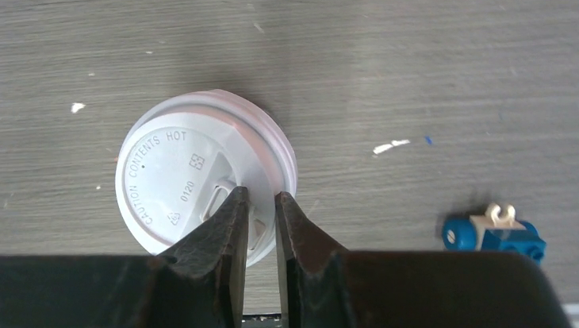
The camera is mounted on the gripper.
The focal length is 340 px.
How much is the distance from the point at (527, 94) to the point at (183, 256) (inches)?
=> They're about 10.9 in apart.
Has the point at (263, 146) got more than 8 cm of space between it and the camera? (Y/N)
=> Y
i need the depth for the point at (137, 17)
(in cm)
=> Somewhere near 22.3 cm.
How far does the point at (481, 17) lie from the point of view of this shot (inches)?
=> It's 9.4 in away.
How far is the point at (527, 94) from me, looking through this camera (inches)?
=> About 10.2 in.
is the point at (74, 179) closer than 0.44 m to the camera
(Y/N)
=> Y
